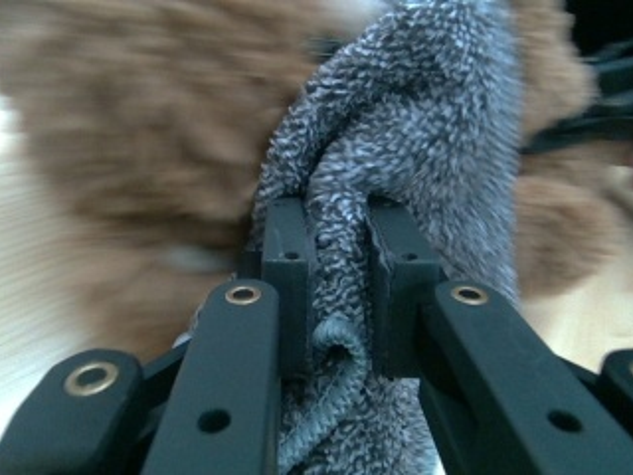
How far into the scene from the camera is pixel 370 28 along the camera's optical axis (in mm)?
104

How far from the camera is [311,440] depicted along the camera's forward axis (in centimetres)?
8.7

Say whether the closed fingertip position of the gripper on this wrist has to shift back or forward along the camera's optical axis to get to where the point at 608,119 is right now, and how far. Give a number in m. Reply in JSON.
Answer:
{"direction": "forward", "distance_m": 0.105}

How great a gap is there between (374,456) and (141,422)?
54mm

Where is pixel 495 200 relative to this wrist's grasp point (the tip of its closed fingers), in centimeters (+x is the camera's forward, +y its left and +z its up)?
(1.4, -4.8, 0.6)

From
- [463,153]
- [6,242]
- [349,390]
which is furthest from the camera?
[6,242]

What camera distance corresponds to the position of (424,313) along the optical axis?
3.12 inches

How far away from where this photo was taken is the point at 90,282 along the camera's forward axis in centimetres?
14.2

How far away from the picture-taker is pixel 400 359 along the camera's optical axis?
0.086m

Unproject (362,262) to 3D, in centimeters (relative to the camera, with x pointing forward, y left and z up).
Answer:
(9.7, -1.0, -0.6)

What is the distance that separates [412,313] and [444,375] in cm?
1.4

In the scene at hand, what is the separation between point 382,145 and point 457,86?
0.92 inches

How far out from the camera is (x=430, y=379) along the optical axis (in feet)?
0.251

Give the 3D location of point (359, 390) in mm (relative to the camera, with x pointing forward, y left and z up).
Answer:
(90, -9, -32)

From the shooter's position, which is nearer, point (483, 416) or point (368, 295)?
point (483, 416)

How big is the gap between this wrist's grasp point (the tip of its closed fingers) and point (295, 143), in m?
0.020

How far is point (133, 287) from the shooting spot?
0.448 feet

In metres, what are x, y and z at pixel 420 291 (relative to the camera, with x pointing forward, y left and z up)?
(0.083, -0.020, -0.010)

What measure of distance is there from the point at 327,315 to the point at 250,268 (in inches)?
0.77

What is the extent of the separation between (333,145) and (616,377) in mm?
73

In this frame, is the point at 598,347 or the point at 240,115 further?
the point at 598,347

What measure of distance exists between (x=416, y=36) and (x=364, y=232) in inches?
1.89

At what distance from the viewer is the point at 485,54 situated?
10.6cm

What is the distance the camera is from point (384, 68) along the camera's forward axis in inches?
4.09

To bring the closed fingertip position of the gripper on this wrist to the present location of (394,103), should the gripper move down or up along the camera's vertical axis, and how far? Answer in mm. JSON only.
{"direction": "up", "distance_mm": 28}

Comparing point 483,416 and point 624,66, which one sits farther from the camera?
point 624,66

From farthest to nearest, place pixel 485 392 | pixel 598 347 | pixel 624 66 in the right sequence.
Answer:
pixel 624 66, pixel 598 347, pixel 485 392
